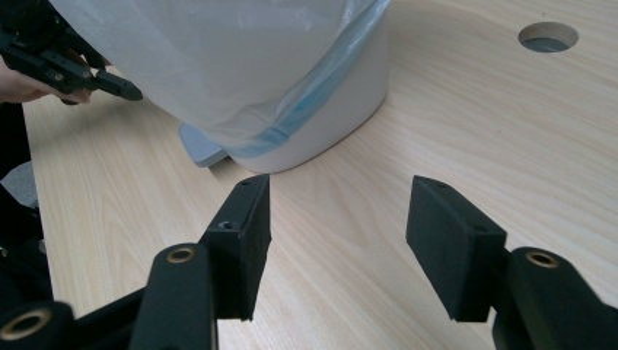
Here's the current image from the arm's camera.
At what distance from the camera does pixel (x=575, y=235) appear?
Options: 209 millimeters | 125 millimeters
209 millimeters
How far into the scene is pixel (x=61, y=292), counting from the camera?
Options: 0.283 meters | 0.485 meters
0.283 meters
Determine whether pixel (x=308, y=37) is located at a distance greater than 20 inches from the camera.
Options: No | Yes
No
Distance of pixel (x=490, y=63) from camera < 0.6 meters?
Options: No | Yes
Yes
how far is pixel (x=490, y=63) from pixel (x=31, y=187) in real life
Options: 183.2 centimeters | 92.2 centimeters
183.2 centimeters
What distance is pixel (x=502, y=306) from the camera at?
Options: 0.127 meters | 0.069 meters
0.069 meters
